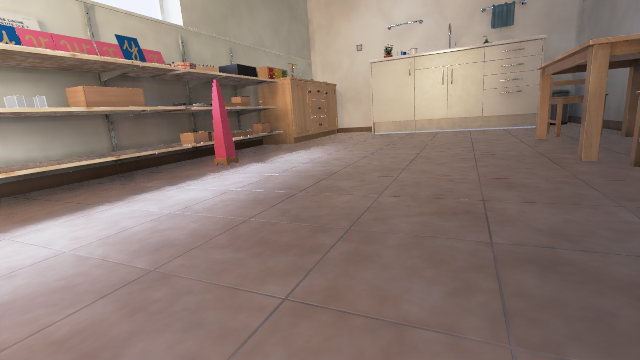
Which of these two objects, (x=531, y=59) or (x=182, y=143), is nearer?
(x=182, y=143)

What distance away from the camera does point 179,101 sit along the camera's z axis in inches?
101.14

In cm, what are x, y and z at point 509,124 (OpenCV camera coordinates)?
(209.9, -61.5, 340.4)

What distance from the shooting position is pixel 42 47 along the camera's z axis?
150.4 centimetres

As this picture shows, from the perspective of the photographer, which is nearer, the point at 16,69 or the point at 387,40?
the point at 16,69

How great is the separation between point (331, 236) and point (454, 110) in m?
3.298

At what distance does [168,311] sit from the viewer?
0.511m

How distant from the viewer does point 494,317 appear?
1.441 feet

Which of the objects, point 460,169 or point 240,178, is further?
point 240,178

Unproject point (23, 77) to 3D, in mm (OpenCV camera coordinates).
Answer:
(-1599, -553, 1658)

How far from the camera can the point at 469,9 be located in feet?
12.345

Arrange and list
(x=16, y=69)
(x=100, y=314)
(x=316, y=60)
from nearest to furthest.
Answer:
(x=100, y=314)
(x=16, y=69)
(x=316, y=60)

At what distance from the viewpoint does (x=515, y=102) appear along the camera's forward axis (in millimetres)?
3283

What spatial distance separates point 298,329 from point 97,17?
2.438 metres

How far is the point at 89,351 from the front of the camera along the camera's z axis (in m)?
0.431

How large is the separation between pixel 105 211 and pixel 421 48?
160.34 inches

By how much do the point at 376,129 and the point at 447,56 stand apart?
1156 millimetres

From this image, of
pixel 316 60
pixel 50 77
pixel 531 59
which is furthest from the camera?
pixel 316 60

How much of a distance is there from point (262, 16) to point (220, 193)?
300.7cm

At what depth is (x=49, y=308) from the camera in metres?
0.545

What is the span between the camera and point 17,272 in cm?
70.0

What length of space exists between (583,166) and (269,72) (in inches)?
116.10

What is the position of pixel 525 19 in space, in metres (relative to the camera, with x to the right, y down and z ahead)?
(2.380, -1.859, 3.560)
